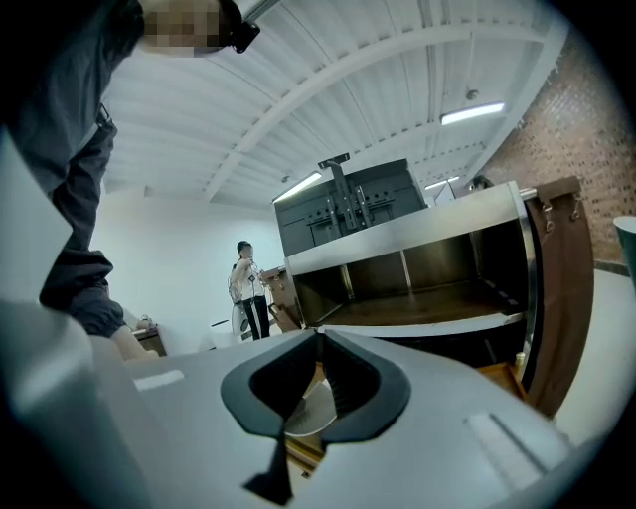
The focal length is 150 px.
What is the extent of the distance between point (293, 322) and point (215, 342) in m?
2.199

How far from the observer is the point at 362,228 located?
1010mm

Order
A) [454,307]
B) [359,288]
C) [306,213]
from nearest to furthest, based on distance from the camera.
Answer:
[454,307] → [359,288] → [306,213]

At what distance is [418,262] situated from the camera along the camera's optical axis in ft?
2.168

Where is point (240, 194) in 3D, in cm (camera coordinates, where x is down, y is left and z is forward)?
(-112.4, 148.9, 257.9)

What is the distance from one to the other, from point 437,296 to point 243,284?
1.581 m

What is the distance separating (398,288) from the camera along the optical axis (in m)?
0.725

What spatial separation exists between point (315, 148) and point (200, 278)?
2.699 m

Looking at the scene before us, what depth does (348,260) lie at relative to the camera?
0.422 metres

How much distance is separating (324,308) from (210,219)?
2576 millimetres

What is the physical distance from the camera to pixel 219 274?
2.179 meters

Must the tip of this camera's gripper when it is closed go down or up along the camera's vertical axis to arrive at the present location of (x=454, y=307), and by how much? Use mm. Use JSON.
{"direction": "down", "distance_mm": 124}

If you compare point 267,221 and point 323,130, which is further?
point 267,221

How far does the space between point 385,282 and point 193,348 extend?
262.2 cm

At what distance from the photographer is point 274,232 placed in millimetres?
3285

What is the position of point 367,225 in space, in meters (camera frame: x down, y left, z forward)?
(-0.177, -0.305, 0.917)

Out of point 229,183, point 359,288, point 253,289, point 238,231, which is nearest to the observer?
point 359,288

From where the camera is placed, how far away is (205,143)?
4.364ft

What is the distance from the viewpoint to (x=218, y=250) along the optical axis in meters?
2.249

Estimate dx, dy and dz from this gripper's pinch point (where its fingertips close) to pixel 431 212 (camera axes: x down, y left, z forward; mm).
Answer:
(-142, -252, 170)

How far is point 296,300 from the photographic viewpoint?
0.580 metres

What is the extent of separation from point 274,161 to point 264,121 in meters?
0.821

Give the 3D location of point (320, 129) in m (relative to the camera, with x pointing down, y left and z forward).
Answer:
(-1.733, -0.021, 1.763)

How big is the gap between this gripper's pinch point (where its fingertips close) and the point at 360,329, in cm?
43.7

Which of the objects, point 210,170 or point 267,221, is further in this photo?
point 267,221

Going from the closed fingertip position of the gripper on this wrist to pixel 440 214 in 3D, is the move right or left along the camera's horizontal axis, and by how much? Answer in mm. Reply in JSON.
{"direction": "right", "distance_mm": 269}
